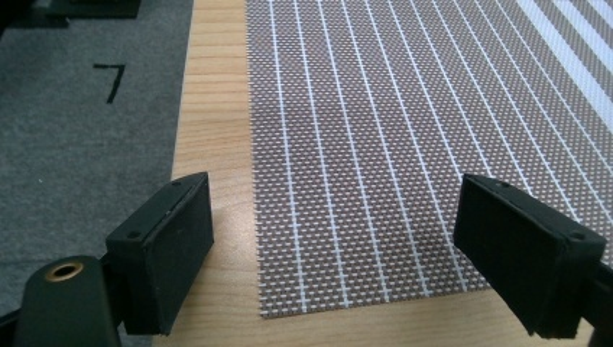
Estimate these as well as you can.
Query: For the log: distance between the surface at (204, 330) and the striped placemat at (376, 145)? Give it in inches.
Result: 3.4
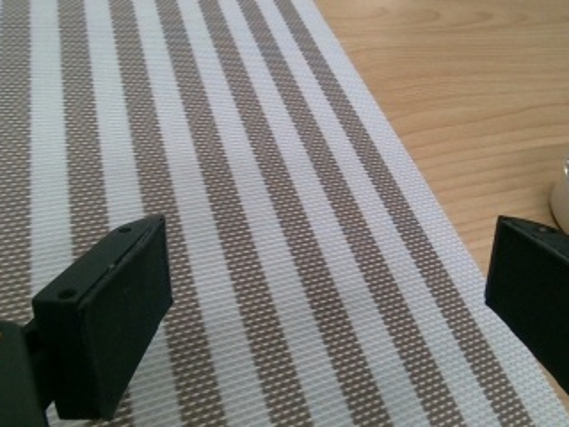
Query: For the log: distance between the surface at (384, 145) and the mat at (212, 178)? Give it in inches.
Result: 3.2
